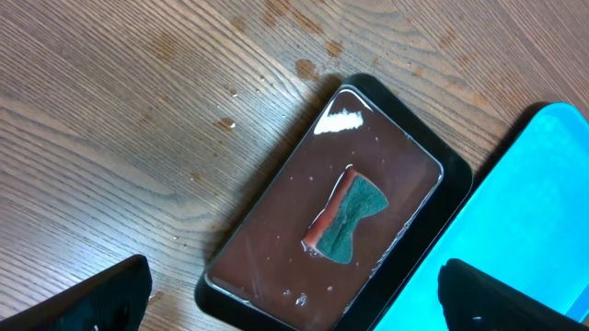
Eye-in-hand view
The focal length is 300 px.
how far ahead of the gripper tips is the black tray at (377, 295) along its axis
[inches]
about 6.7 in
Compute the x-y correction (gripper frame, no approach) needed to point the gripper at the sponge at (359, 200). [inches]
2.6 in right / 3.8 in down
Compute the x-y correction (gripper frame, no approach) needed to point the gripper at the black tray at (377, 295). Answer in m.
0.094 m right / 0.211 m down
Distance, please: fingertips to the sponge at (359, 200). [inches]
about 8.8 in
